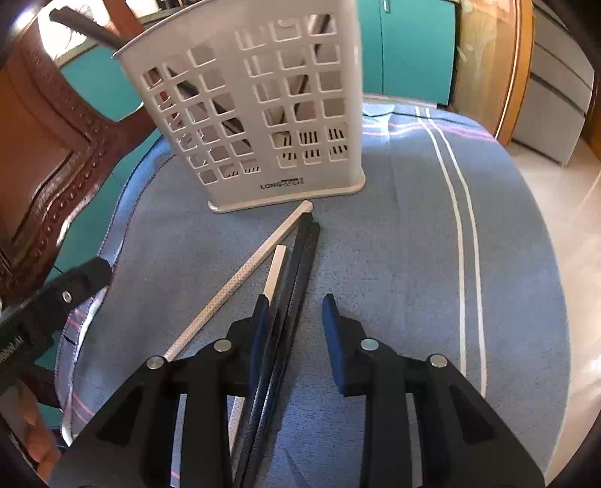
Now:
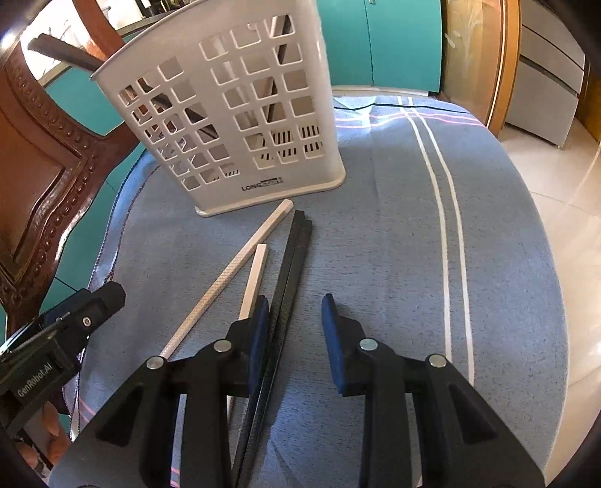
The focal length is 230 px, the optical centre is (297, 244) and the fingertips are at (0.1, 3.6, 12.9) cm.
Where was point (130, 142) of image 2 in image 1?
[141, 132]
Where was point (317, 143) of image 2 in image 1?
[341, 146]
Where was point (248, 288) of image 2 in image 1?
[266, 289]
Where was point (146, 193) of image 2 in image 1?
[157, 184]
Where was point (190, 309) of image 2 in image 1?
[200, 308]
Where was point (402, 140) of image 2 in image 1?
[420, 150]
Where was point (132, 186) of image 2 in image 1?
[142, 176]
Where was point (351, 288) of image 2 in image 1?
[371, 294]
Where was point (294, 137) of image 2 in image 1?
[321, 138]
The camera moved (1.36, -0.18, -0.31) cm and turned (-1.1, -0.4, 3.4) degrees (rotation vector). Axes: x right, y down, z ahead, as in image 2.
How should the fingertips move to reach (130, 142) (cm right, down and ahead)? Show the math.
Same point in image 1: (141, 132)
Lens distortion: too large to triangulate
Depth ≈ 18.9 cm
Right of the camera ≈ -18.9 cm
Down from the camera ≈ -11.4 cm
From the fingertips = (right, down, depth) - fingertips = (-18.9, -11.4, 18.9) - (0.1, 3.6, 12.9) = (-19.0, -15.0, 6.0) cm
Would closing now pinch that exact spot? no
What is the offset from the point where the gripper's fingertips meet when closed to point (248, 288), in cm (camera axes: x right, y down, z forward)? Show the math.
Same point in image 1: (266, 289)
Lens distortion: small
With the camera's turn undone = (266, 289) rotated by (1.1, 0.4, -3.4) degrees = (270, 286)
Parallax in x = 270 - 248 = 22 px
Pixels from centre = 270 - 297 = -27 px
Depth = (focal length · move right - pixels from centre · move ahead) / parallax = (230 · 1.36 - (-27) · (-0.31)) / 22 = (312.8 - 8.37) / 22 = 304.43 / 22 = 13.8 cm
Right of the camera = (x - centre x) · depth / focal length = (248 - 297) · 13.8 / 230 = -2.9 cm
Down from the camera = (y - centre y) · depth / focal length = (288 - 244) · 13.8 / 230 = 2.6 cm
From the fingertips = (right, down, depth) - fingertips = (-2.9, 2.6, 13.8) - (0.1, 3.6, 12.9) = (-3.0, -1.0, 0.9) cm
Would closing now pinch that exact spot? maybe
